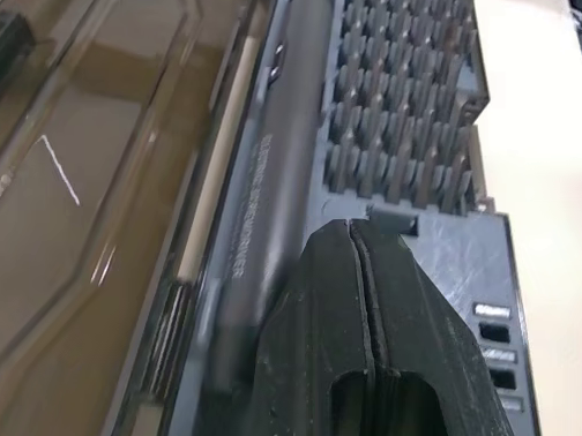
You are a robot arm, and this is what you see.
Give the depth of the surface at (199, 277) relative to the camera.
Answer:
4.6 inches
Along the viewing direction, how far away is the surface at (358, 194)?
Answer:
4.9 inches
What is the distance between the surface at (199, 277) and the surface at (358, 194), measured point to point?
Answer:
1.8 inches
